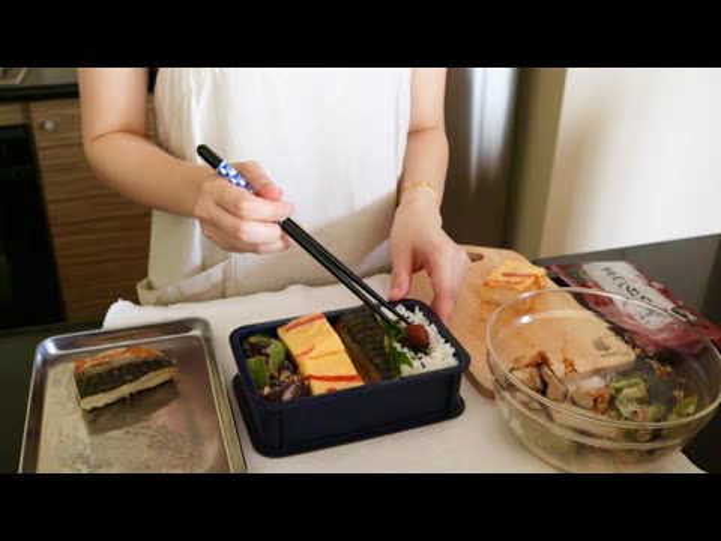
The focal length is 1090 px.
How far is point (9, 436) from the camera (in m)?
0.84
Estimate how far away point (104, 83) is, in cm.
98.4
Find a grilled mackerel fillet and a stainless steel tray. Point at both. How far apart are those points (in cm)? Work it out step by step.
Grilled mackerel fillet: at (120, 374), depth ~ 85.8 cm
Stainless steel tray: at (137, 418), depth ~ 84.2 cm
Gap in the image plane ~ 3.6 cm
Depth gap = 85.8 - 84.2 = 1.6 cm
Straight-line distance = sqrt(gap in the image plane**2 + depth gap**2) = sqrt(3.6**2 + 1.6**2) = 3.9 cm
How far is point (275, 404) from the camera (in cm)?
78.4
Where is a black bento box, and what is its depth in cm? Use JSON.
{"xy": [347, 404], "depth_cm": 80.6}
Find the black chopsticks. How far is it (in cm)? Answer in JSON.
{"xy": [311, 247], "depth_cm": 87.3}
